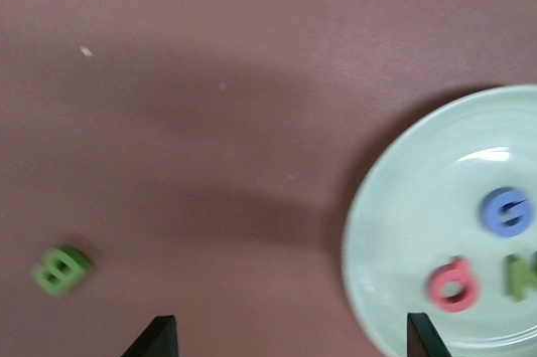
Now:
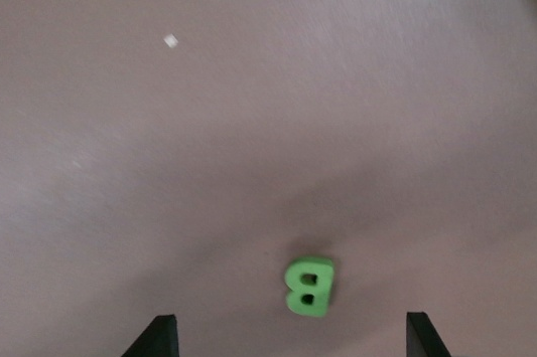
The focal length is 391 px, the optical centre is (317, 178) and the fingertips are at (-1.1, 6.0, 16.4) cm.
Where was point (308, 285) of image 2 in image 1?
[58, 269]
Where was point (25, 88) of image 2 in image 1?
out of view
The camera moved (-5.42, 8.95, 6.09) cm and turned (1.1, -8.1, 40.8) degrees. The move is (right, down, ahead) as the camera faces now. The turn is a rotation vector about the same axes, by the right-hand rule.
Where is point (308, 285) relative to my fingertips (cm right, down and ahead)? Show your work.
Same point in image 1: (58, 269)
Lens distortion: small
Without the rotation = (58, 269) rotated by (-1.1, 8.1, -40.8) degrees = (240, 392)
Disparity in y = 392 − 285 = 107 px
Pixels from centre = 392 − 178 = 214 px
Depth = (focal length × move down − pixels from centre × move ahead) / disparity = (391 × 8.95 − 214 × 6.09) / 107 = (3499.45 − 1303.26) / 107 = 2196.19 / 107 = 20.5 cm
Right of the camera = (x − centre x) × depth / focal length = (308 − 317) × 20.5 / 391 = -0.5 cm
Down from the camera = (y − centre y) × depth / focal length = (285 − 178) × 20.5 / 391 = 5.6 cm
From the fingertips = (right, down, depth) − fingertips = (-0.5, 5.6, 20.5) − (-1.1, 6.0, 16.4) = (0.6, -0.4, 4.1) cm
If I closed now, would that point be between the fingertips? no
